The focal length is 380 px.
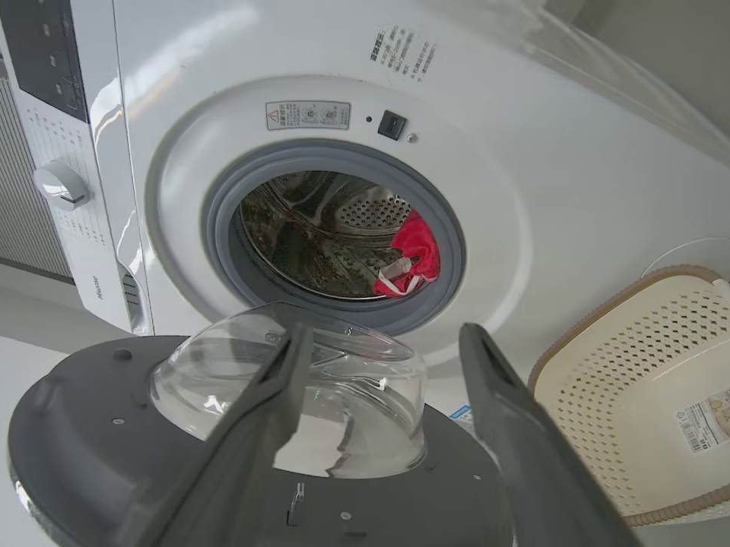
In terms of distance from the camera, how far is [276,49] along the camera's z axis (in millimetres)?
316

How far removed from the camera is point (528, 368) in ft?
1.942

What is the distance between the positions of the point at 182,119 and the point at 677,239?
529 millimetres

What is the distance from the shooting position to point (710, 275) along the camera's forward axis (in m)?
0.347

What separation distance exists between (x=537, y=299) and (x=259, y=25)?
1.397 ft

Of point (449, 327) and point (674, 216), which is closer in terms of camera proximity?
point (674, 216)

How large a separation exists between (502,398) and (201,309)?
57.9cm

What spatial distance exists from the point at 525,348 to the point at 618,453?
0.198 meters

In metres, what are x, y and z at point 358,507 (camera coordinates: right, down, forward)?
(-0.005, 0.158, 0.239)

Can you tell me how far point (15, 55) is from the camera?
0.349m

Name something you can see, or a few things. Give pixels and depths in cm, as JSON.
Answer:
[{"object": "knob", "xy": [63, 185], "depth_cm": 41.6}, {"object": "basket", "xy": [647, 364], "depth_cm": 50.3}]

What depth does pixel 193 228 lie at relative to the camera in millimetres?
478

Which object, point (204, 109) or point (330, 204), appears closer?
point (204, 109)

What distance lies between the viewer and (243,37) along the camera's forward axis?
0.312 m

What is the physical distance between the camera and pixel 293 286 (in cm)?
64.4

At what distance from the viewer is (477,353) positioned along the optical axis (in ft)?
0.296

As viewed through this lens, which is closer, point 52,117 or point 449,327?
point 52,117

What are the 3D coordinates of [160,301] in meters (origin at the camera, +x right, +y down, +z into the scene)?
(-0.310, 0.043, 0.570)
